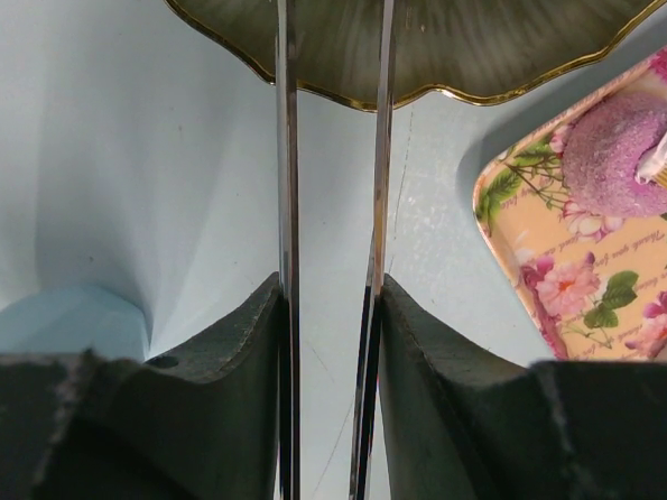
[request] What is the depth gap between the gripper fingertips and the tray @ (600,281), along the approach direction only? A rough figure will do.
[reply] Only counting the approach direction, the tray @ (600,281) is forward of the fingertip plane by 4 cm.
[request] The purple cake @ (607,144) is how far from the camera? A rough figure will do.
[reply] Seen from the camera, the purple cake @ (607,144) lies at a depth of 18 cm.
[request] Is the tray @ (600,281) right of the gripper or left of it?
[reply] To center on the tray @ (600,281), the arm must translate right.
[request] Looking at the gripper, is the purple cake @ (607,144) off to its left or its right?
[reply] The side of the gripper that the purple cake @ (607,144) is on is the right.
